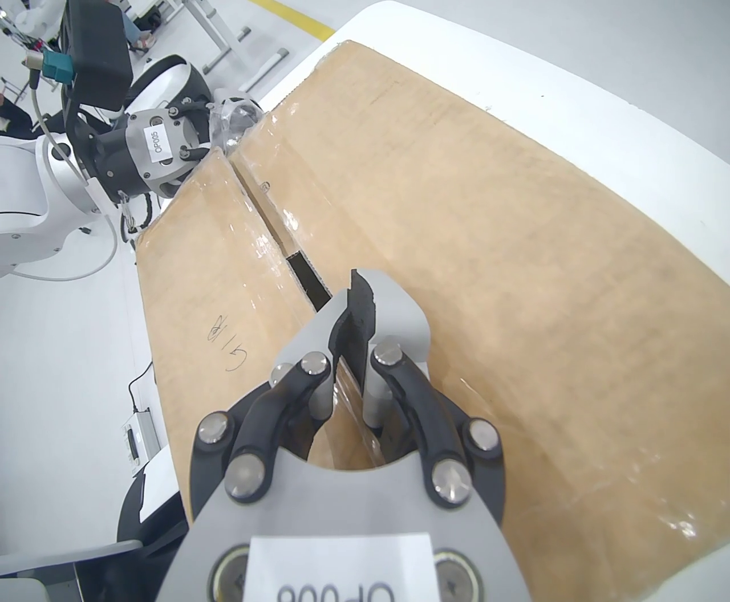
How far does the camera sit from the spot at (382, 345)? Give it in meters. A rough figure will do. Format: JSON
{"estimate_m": 0.09}
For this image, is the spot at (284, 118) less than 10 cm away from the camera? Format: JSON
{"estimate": false}
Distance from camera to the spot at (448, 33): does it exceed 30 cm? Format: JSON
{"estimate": true}
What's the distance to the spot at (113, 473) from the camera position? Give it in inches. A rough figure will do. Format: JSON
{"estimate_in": 47}
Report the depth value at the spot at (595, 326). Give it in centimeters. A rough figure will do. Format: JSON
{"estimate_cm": 10}
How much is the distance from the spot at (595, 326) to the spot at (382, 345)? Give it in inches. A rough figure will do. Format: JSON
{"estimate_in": 3}
